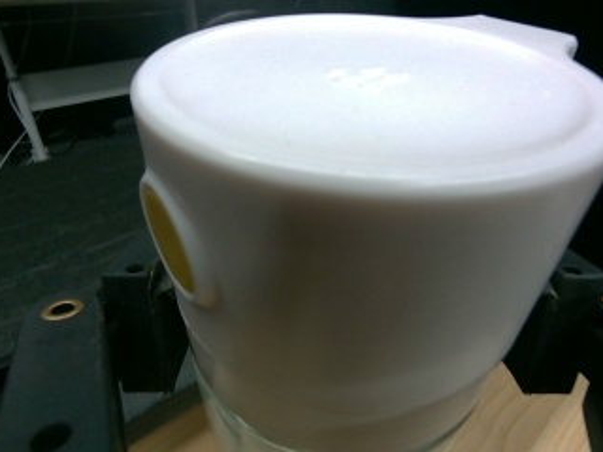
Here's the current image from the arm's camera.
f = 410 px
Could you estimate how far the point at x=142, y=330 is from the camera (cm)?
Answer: 7.7
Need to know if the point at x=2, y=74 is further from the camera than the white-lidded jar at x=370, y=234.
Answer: Yes
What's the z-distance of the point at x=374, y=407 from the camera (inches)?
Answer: 2.7
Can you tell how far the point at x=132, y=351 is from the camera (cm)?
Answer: 7.8
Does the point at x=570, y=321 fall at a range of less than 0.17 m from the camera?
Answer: Yes
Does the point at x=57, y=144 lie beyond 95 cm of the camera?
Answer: Yes
